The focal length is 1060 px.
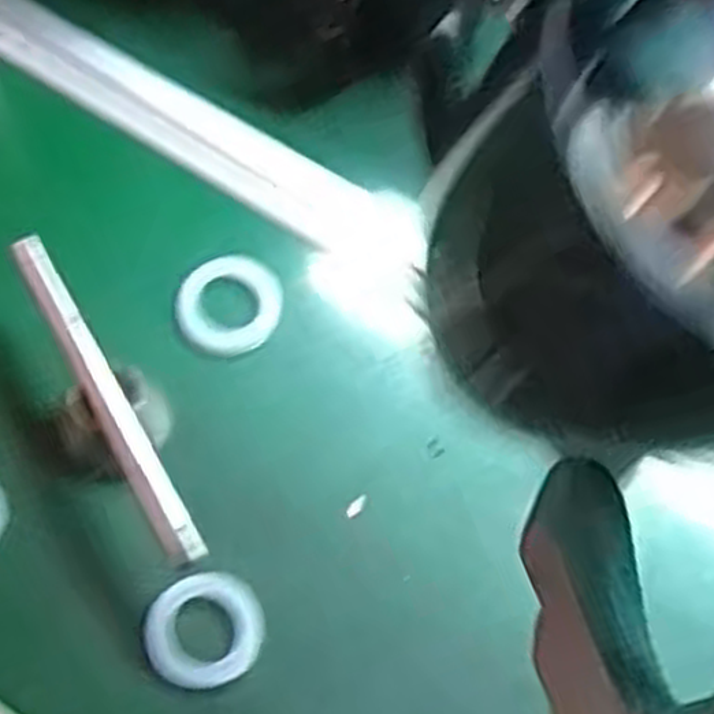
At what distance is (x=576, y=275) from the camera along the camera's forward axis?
0.345 meters

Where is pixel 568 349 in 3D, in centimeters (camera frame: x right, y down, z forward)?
(6.6, -0.2, 35.4)

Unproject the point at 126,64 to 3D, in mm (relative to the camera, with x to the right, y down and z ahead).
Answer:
(-151, -190, 688)

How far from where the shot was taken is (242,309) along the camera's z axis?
62.6 cm

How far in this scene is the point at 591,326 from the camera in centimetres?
34.8

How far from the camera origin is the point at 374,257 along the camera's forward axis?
2.136 ft

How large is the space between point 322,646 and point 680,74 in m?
0.391

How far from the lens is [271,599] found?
0.578 m

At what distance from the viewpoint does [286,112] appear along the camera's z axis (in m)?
0.702

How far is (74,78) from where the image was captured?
27.07 inches

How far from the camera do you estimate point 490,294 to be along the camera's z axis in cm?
35.6

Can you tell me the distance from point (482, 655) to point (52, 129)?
0.417 meters

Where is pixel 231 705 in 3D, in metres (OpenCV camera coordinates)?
(-0.066, 0.183, 0.551)

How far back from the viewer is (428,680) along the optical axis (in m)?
0.548
